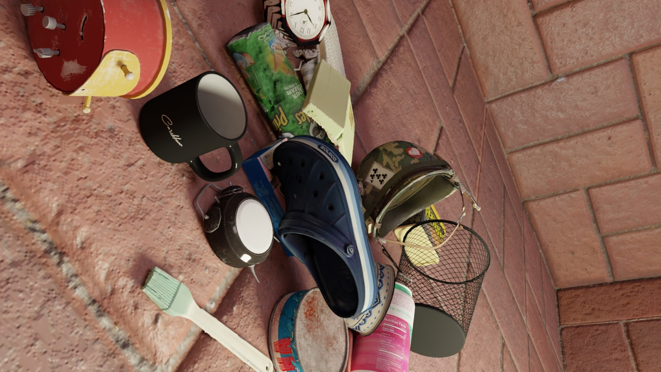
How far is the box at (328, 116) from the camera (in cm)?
73.8
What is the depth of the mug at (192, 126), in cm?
52.5
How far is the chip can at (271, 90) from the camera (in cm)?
70.7
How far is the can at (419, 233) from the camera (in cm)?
107.5
